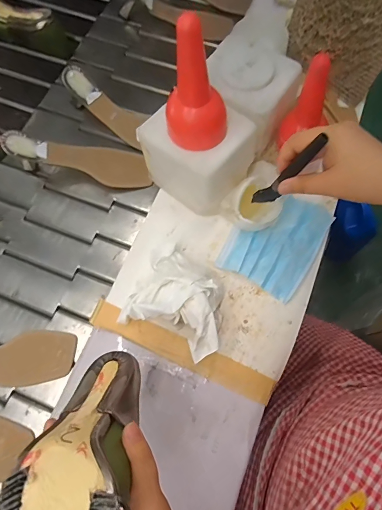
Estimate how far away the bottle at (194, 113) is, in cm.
40.7
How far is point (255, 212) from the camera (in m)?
0.442
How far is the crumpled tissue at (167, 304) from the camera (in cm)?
43.2
